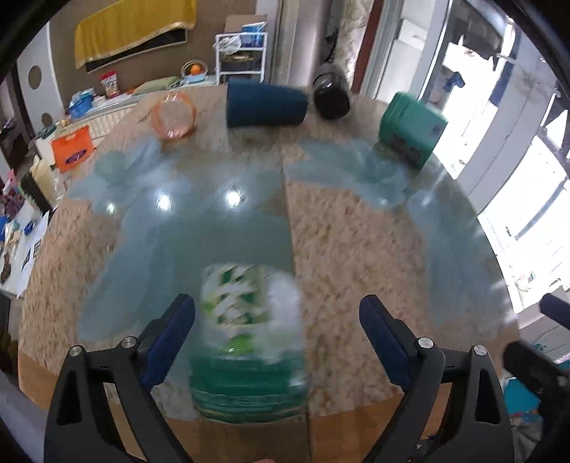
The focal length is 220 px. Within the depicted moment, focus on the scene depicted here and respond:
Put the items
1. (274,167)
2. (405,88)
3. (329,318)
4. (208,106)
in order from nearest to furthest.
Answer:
(329,318) < (274,167) < (208,106) < (405,88)

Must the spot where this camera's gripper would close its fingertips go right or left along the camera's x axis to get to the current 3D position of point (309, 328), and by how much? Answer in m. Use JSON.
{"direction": "right", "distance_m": 0.021}

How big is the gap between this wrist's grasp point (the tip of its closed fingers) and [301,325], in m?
0.038

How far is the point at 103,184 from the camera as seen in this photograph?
210mm

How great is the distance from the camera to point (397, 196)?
0.787 ft

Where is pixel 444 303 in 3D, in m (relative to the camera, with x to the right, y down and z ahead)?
(0.163, 0.066, 0.164)

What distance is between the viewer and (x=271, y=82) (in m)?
1.309

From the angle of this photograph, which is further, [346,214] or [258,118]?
[258,118]

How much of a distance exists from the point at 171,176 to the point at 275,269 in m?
0.161

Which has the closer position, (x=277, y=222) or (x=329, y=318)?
(x=329, y=318)

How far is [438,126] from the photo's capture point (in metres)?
0.216

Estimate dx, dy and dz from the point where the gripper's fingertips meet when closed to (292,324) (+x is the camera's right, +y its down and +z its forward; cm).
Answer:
(0.9, 2.8, 1.8)

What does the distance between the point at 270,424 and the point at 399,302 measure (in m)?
0.142

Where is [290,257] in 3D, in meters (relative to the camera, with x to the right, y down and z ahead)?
(0.009, 0.017, 0.180)

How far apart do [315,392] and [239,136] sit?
303mm

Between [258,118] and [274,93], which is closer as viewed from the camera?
[274,93]

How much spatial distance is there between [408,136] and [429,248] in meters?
0.166

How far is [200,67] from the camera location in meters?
1.202

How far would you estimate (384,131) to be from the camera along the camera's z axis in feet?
0.930

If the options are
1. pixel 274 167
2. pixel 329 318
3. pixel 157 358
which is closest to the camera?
pixel 157 358

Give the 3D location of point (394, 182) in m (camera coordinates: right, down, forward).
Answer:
(0.152, -0.072, 0.255)

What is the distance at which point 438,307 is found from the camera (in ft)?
0.529

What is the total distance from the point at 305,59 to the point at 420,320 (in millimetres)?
1579

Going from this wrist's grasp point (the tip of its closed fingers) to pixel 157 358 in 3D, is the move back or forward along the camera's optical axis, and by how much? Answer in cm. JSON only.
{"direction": "back", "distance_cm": 6.7}

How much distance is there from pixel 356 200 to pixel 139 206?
0.234m

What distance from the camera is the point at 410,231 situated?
21.0cm

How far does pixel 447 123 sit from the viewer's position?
0.683 feet
